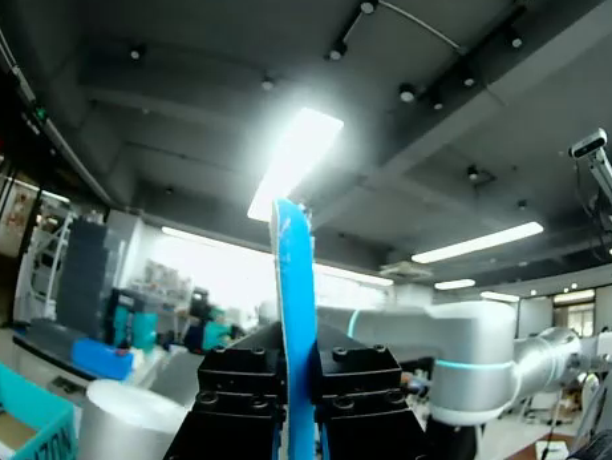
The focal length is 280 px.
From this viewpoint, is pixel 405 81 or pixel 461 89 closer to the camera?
pixel 461 89

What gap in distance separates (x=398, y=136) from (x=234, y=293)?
3.434 meters

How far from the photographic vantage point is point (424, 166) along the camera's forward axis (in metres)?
2.779

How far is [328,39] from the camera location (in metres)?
1.619

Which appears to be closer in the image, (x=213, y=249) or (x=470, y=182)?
(x=470, y=182)

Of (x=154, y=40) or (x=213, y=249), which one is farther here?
(x=213, y=249)

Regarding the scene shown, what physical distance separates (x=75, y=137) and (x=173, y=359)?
9.946ft

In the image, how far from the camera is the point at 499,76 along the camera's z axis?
3.978 ft

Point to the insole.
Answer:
[294, 363]

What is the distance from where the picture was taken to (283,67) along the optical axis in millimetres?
1913

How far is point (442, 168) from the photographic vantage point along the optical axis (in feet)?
8.679

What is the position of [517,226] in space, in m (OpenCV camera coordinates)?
(2.596, -0.024, 2.742)

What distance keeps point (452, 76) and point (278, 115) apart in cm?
155.9

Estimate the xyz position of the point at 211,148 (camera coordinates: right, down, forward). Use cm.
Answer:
(-107.9, -93.5, 300.3)

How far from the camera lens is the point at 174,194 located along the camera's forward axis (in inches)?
172.59

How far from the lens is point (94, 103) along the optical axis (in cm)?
243.6

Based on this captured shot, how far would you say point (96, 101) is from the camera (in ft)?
7.962

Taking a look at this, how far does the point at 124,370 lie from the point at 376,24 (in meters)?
2.526
